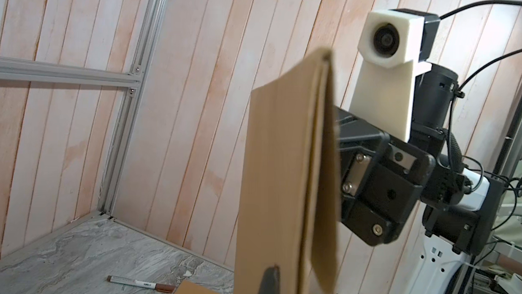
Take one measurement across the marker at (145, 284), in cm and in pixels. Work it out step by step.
True span ≈ 13.9 cm
Edge pixels: (108, 279), (174, 289)
Span in pixels = sqrt((174 - 108)^2 + (289 - 279)^2) = 67 px
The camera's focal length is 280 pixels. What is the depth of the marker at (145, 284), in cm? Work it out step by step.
Distance from the camera = focal length * true span / span in pixels = 280 * 13.9 / 67 = 58.1 cm
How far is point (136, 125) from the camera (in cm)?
84.2
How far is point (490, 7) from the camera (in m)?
0.739
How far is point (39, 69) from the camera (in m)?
0.538
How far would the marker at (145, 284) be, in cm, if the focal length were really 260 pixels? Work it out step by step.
Distance from the camera = focal length * true span / span in pixels = 260 * 13.9 / 67 = 53.9 cm
